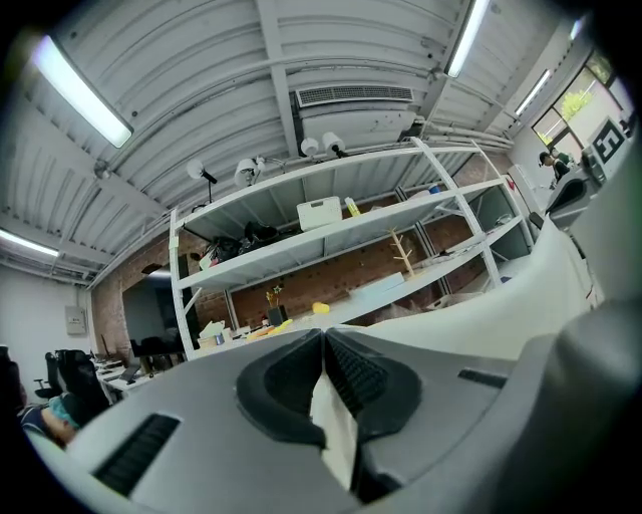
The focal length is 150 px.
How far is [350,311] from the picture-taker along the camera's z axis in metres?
0.661

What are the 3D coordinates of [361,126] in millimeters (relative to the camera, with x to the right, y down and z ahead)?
(427, -1391, 1306)

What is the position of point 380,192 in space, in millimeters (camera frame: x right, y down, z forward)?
(615, -672, 1456)

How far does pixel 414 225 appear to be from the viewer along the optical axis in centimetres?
138.9

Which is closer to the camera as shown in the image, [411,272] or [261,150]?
[411,272]

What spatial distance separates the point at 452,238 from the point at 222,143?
2784 millimetres

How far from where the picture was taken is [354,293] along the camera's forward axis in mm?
869

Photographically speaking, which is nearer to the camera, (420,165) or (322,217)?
(322,217)

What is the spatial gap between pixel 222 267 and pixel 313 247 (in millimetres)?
548

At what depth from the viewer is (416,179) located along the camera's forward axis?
1392mm

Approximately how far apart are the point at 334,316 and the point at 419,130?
2451 mm

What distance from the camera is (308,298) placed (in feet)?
4.335

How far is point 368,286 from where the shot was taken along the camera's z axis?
2.439ft

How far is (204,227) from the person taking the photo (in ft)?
3.169

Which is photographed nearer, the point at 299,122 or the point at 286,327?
the point at 286,327

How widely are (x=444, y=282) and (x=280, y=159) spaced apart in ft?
7.859

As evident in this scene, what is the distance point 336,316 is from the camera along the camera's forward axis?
25.89 inches
